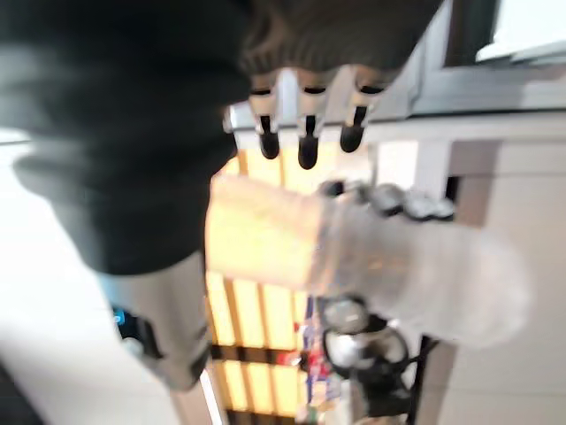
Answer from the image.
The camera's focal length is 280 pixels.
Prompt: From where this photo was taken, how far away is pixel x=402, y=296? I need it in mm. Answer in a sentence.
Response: The distance between the lens and pixel x=402, y=296 is 180 mm.

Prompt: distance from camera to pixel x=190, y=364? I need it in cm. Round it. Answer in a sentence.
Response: Along the camera's viewing axis, pixel x=190, y=364 is 9 cm out.

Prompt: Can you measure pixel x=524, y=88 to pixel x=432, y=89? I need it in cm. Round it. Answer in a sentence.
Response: The Euclidean distance from pixel x=524, y=88 to pixel x=432, y=89 measures 11 cm.

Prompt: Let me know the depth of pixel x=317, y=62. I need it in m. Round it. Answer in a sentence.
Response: The estimated depth of pixel x=317, y=62 from the camera is 0.08 m.

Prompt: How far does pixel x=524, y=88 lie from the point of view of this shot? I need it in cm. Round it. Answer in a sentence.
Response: The z-distance from the camera to pixel x=524, y=88 is 37 cm.

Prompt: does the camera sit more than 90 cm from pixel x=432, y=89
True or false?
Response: False

